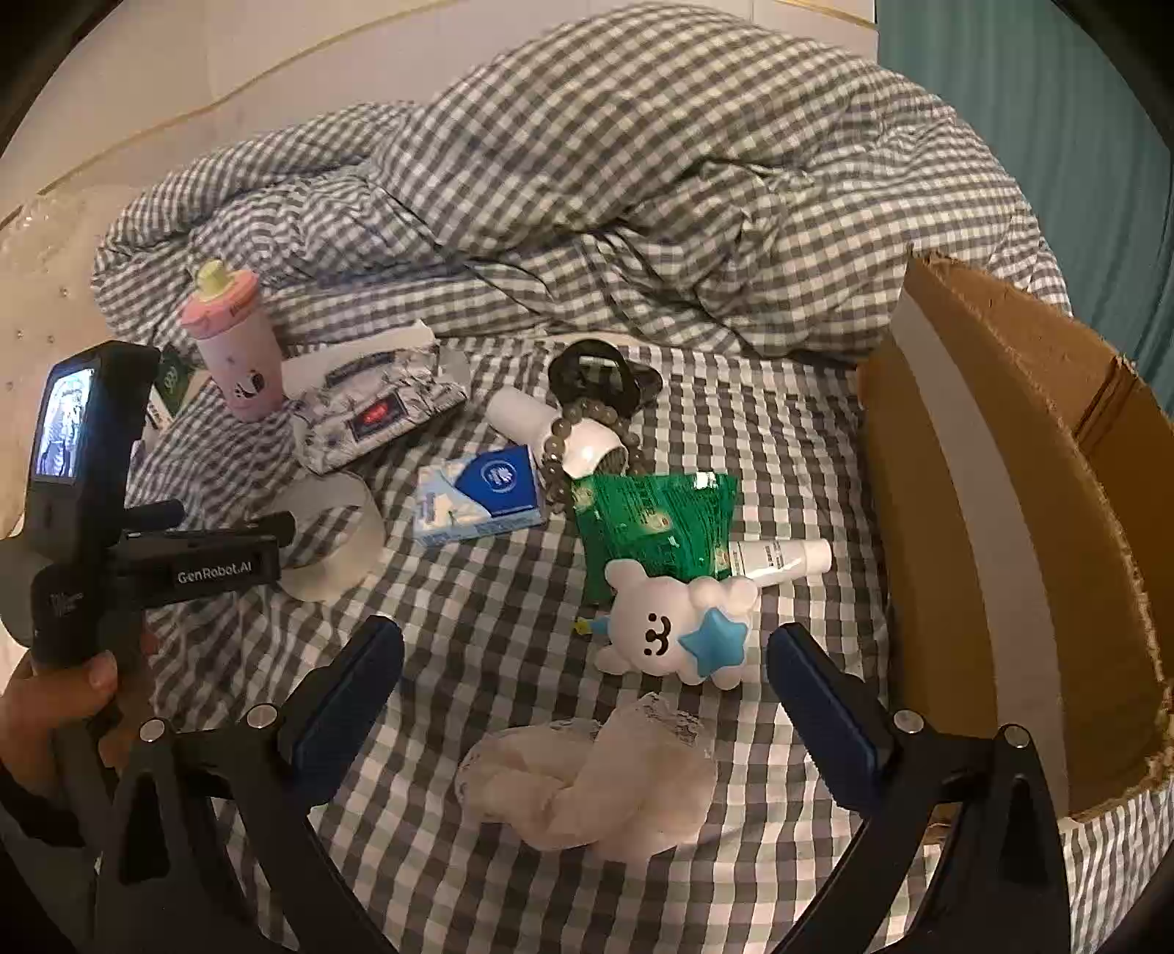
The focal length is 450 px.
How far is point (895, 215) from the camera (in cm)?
24.1
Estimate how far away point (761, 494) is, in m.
0.264
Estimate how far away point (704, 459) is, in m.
0.288
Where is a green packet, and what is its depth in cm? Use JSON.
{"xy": [666, 521], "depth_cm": 21.8}
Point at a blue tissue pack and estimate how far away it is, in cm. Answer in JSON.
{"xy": [483, 494], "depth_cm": 24.7}
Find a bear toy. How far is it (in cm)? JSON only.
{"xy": [666, 624], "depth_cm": 17.6}
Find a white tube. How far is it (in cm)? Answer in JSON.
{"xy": [764, 561], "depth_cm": 22.1}
